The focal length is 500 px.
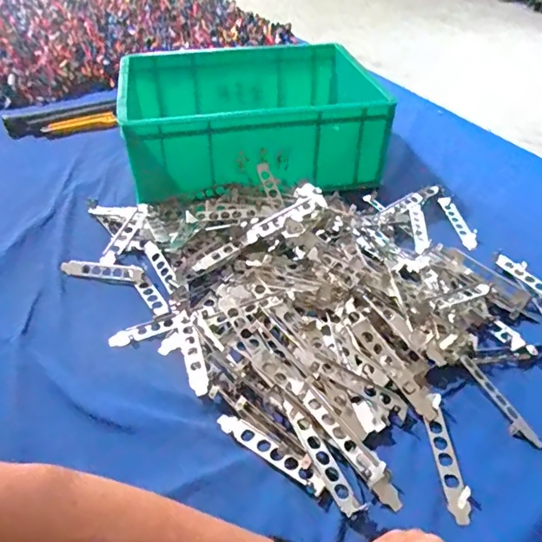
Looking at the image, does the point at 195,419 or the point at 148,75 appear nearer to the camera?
the point at 195,419

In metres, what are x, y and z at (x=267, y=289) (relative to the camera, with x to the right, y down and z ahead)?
(-0.003, 0.021, 0.566)

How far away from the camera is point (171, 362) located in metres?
0.532

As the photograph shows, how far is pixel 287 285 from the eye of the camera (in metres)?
0.573

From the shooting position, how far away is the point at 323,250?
0.613 meters

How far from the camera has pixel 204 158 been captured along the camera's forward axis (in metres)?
0.739

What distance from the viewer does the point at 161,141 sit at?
697mm

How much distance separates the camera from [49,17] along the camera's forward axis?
156.0 cm

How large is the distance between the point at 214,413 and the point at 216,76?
70.2 cm

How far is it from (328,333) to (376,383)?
0.246 feet

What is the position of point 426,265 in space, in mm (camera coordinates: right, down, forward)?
(201, -7, 637)

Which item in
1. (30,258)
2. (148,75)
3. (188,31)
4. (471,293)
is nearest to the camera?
(471,293)

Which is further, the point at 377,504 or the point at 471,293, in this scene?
the point at 471,293

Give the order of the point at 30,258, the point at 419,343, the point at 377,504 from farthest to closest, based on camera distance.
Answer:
the point at 30,258
the point at 419,343
the point at 377,504

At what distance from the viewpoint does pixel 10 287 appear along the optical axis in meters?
0.636

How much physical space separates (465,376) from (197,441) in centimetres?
27.7

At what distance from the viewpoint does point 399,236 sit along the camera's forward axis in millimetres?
702

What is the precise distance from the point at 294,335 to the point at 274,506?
0.174m

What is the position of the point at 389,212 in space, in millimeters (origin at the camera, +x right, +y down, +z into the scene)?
(177, -87, 738)

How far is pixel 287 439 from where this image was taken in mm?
452

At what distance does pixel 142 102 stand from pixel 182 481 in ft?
2.348

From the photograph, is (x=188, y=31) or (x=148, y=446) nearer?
(x=148, y=446)

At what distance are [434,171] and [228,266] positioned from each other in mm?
441
